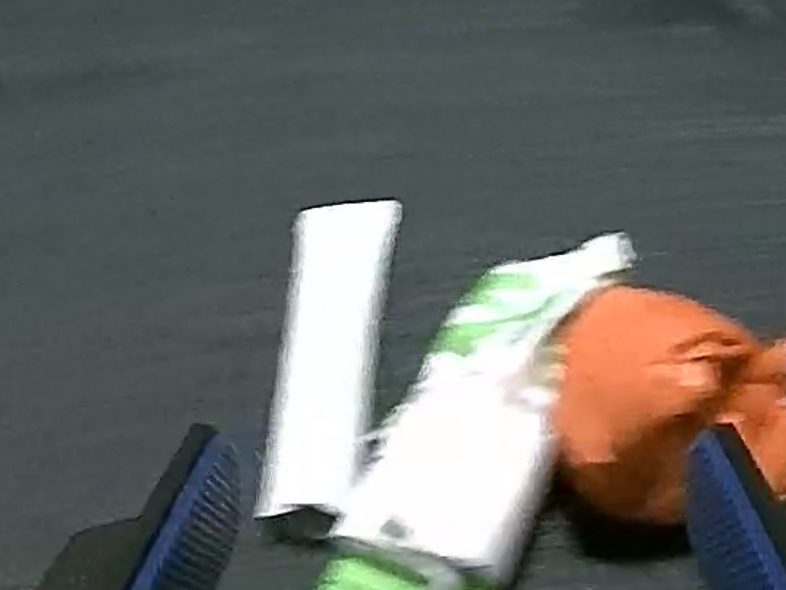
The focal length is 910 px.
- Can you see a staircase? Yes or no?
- No.
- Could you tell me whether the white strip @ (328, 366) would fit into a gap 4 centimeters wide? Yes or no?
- Yes.
